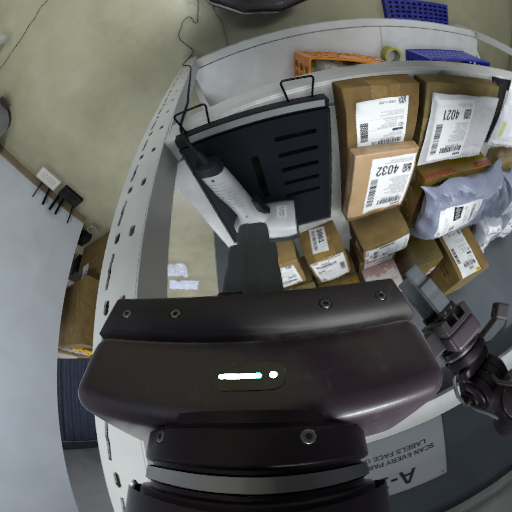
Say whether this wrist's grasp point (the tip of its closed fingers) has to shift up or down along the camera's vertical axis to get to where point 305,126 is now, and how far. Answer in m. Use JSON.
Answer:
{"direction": "up", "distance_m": 0.160}

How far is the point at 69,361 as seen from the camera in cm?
311.9

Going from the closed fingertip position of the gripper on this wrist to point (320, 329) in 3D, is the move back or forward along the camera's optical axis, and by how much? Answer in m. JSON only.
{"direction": "back", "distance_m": 0.101}

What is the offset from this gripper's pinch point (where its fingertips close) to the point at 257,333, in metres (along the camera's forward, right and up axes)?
(-0.100, 0.002, -0.038)

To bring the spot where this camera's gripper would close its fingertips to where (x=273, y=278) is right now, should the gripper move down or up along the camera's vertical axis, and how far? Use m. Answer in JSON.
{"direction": "down", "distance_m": 0.025}

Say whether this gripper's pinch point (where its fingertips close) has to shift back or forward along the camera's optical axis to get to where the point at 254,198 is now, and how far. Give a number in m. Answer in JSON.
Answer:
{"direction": "forward", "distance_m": 0.175}

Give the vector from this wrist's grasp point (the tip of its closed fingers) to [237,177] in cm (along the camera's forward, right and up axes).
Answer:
(16.7, -2.7, 10.4)

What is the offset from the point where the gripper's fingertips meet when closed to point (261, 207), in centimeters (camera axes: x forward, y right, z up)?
(18.1, 1.0, 6.0)

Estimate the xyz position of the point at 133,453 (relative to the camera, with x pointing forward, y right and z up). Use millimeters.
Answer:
(99, -85, -138)

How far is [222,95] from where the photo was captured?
32.11 inches

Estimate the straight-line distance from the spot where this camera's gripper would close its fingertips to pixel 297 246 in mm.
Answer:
420

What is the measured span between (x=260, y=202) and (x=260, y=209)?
0.036 ft

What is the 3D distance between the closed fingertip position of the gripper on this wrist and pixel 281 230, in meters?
0.194

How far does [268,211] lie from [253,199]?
3.3 cm

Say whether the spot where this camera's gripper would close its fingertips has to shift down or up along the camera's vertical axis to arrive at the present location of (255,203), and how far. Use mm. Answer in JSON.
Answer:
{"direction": "up", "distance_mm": 64}

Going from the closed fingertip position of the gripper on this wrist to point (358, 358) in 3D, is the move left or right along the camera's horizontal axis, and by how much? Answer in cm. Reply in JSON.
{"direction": "right", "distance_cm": 2.8}

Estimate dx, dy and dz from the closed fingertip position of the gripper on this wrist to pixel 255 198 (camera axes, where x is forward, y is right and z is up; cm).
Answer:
(17.5, 0.1, 7.3)

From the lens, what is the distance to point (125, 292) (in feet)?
0.540

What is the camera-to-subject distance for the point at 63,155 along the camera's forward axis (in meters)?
0.974
